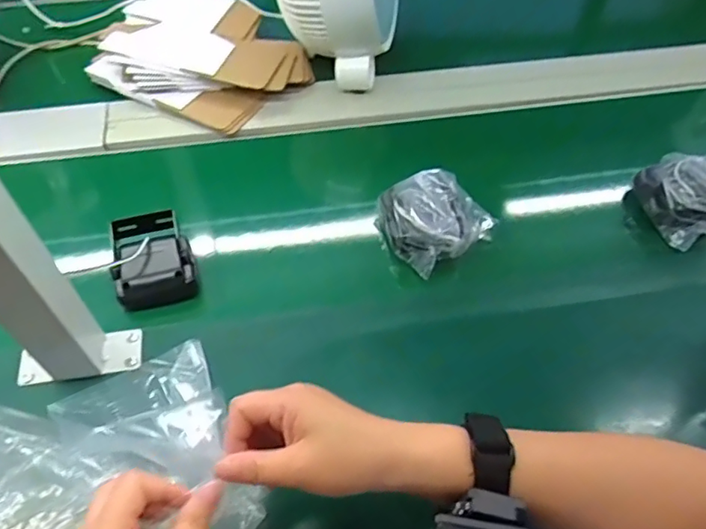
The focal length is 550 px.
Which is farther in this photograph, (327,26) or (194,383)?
(327,26)

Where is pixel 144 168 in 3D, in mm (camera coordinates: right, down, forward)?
(-423, -192, 1127)

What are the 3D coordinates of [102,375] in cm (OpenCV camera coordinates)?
(-21.1, 9.3, 45.0)

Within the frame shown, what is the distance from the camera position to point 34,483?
0.373 metres

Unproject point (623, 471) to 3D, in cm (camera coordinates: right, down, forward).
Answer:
(16.1, 12.4, 32.0)

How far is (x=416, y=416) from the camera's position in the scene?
586 millimetres

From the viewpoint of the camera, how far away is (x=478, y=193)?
1.030 m

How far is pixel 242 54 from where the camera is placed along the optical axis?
69.7 cm

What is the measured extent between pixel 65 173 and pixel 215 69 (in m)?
0.334

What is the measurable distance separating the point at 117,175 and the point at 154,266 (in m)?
0.687

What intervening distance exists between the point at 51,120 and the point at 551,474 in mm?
635

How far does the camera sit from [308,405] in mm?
322

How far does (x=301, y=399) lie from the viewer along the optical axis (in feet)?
1.061

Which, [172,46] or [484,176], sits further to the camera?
[484,176]

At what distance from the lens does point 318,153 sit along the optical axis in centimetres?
81.7

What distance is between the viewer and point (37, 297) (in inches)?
14.31

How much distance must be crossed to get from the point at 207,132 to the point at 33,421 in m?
0.374

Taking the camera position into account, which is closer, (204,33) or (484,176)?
(204,33)

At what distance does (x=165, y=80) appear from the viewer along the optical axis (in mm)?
660

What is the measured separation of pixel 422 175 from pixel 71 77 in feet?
1.947

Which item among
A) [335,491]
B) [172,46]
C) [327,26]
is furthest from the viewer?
[172,46]

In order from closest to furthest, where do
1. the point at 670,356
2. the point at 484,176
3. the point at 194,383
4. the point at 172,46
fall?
the point at 194,383 < the point at 670,356 < the point at 172,46 < the point at 484,176

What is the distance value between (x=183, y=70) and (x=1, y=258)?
39.4cm
